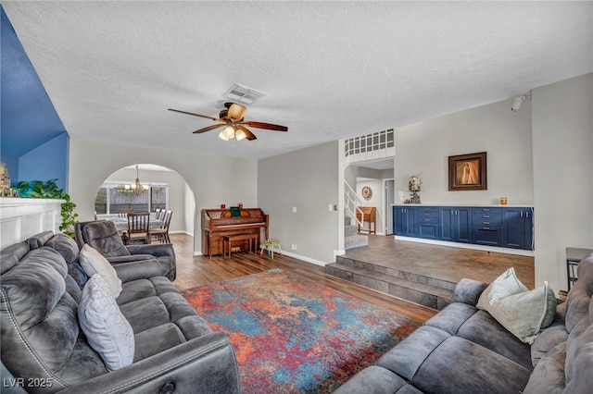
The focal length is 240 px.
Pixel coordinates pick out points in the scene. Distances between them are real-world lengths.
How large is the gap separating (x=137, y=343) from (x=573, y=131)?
381cm

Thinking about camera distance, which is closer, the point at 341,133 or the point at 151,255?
the point at 151,255

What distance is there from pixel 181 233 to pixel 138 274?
719 centimetres

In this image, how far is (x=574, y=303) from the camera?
1.31 meters

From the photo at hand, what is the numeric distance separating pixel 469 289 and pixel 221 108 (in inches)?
122

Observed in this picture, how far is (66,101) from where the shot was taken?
2.64 metres

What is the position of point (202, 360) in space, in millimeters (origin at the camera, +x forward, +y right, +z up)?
(1090, -428, -744)

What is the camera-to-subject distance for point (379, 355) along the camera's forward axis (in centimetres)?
202

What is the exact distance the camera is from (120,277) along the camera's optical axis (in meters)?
2.39

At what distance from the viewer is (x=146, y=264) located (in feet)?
8.57

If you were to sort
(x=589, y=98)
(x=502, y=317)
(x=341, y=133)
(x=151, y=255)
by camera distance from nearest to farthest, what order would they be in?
(x=502, y=317)
(x=589, y=98)
(x=151, y=255)
(x=341, y=133)

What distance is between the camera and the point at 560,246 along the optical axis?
2.24 m

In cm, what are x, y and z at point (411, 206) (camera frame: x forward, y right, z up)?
(618, 298, -25)

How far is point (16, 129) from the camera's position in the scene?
274 cm

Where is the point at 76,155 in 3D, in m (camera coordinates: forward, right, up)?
(4.27, -3.92, 0.74)

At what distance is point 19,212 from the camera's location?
1849mm

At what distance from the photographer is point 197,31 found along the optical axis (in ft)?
5.09

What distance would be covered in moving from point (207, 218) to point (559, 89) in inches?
226

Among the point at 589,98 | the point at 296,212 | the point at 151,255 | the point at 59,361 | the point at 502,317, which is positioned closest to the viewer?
the point at 59,361

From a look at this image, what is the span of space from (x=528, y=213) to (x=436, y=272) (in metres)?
2.71

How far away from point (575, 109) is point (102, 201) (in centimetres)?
1102

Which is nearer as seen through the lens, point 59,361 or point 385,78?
point 59,361

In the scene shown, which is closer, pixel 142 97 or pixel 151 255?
pixel 142 97
